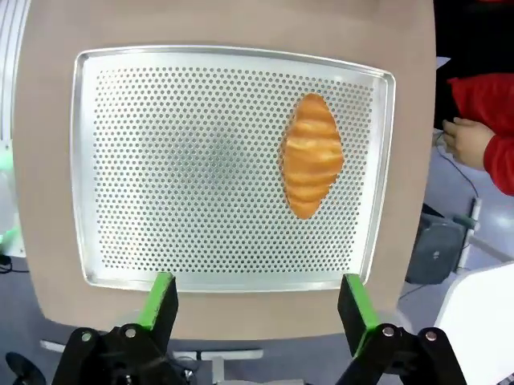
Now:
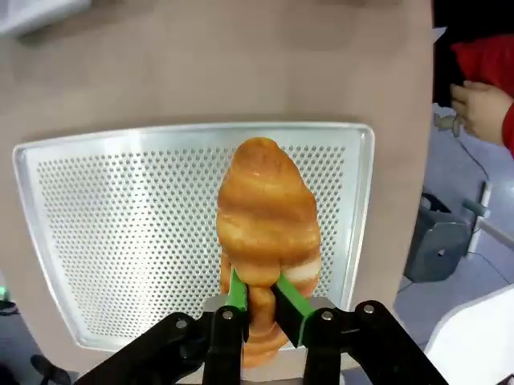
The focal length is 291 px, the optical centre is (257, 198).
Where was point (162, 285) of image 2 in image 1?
[199, 206]
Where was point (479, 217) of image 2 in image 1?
[469, 231]
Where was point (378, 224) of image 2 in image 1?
[398, 163]
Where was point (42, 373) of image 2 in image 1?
[16, 372]
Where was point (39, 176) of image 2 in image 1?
[97, 83]
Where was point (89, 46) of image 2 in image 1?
out of view
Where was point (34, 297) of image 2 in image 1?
[48, 225]
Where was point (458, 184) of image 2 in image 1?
[449, 198]
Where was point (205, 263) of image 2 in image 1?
[247, 182]
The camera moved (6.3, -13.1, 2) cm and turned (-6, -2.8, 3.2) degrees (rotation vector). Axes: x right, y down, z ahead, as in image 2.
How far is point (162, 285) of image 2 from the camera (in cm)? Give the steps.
Match in image 1: (199, 206)
Lens distortion: too large to triangulate
Depth by eye ~ 33.4 cm
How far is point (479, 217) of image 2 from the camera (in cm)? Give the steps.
Match in image 1: (469, 231)
Lens distortion: too large to triangulate
Depth by eye ~ 139.4 cm
